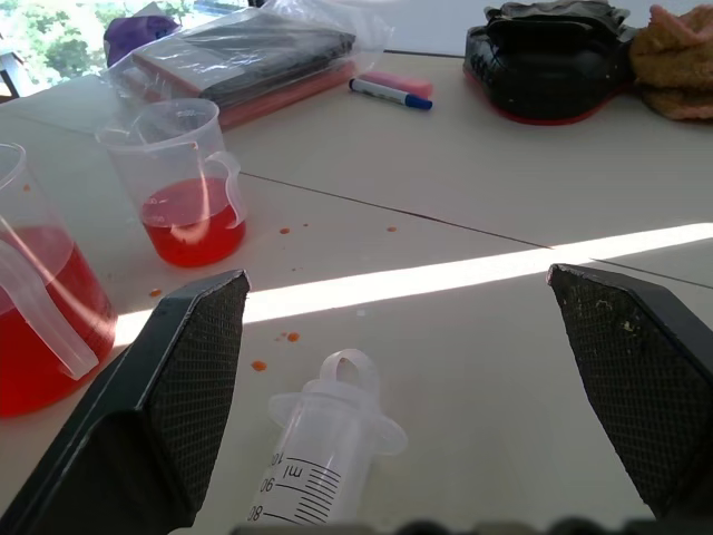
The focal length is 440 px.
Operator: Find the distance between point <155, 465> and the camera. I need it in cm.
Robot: 6.1 cm.
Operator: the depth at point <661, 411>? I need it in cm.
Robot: Depth: 6.6 cm.
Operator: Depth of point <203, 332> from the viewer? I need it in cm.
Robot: Close to 7.4 cm.
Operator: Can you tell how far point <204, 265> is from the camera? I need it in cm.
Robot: It's roughly 30.0 cm from the lens.
